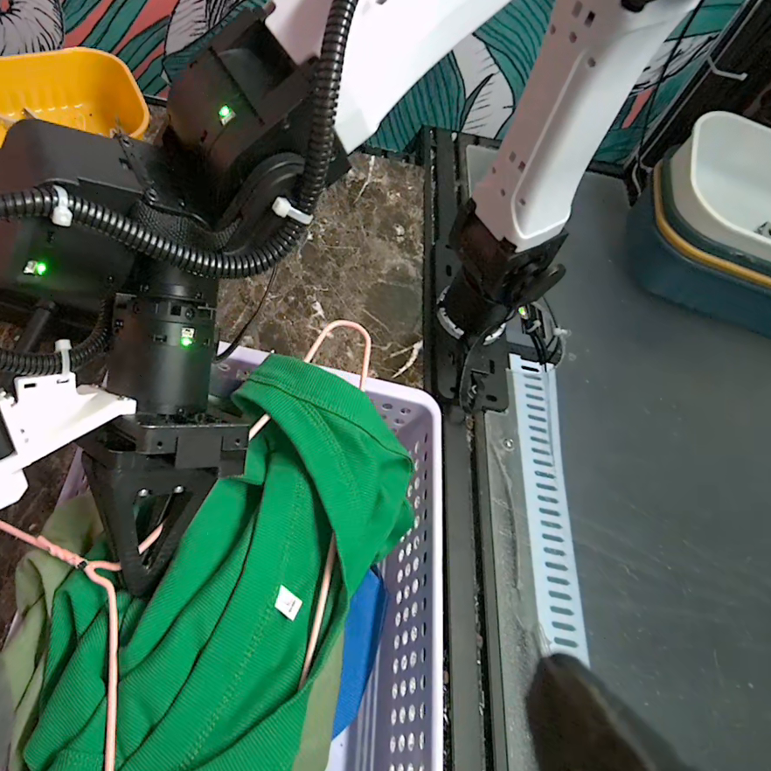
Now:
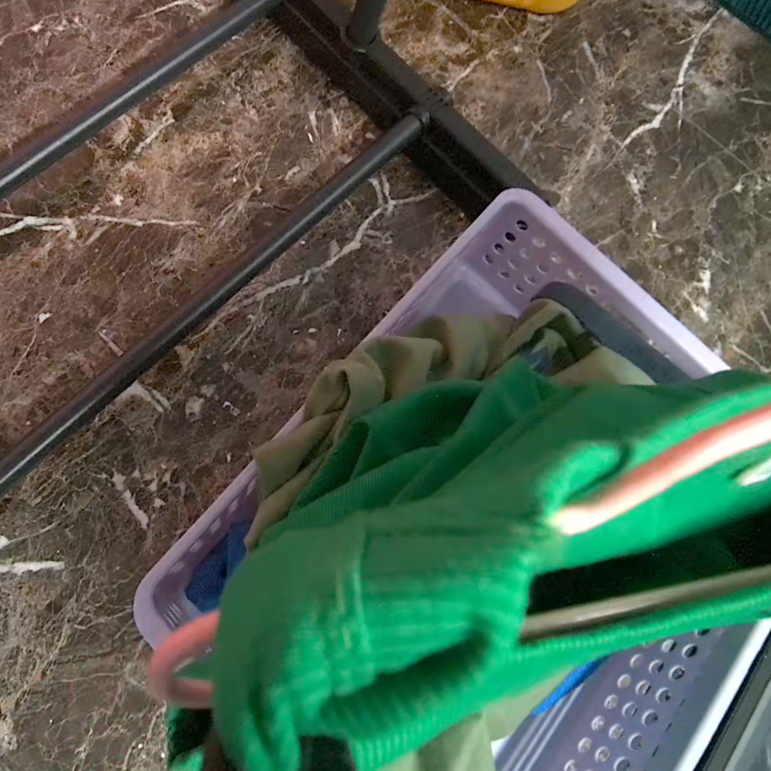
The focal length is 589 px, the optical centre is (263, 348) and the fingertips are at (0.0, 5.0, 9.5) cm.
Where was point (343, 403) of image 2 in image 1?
[43, 587]
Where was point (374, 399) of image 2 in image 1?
[66, 571]
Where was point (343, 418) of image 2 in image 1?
[49, 597]
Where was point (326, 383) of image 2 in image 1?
[27, 573]
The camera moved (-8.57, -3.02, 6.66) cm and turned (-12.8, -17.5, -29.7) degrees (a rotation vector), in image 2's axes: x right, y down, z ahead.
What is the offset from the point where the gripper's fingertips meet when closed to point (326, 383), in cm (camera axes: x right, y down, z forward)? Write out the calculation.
Match in image 1: (27, 573)
Lens distortion: small
With the camera's turn undone = (27, 573) rotated by (12.8, 17.5, 29.7) degrees = (179, 340)
Shift in x = 179 - 326 = -147 px
Pixels from centre = 179 - 263 = -84 px
Depth = (focal length * move right - pixels from centre * move ahead) / shift = (589 * (-8.57) - (-84) * 6.66) / (-147) = (-5047.73 - (-559.44)) / (-147) = -4488.29 / (-147) = 30.5 cm
Right of the camera = (x - centre x) * depth / focal length = (326 - 263) * 30.5 / 589 = 3.3 cm
Down from the camera = (y - centre y) * depth / focal length = (383 - 348) * 30.5 / 589 = 1.8 cm
From the fingertips = (right, down, depth) - fingertips = (3.3, 1.8, 30.5) - (0.0, 5.0, 9.5) = (3.3, -3.2, 21.0) cm
If I closed now, would that point be between the fingertips? no
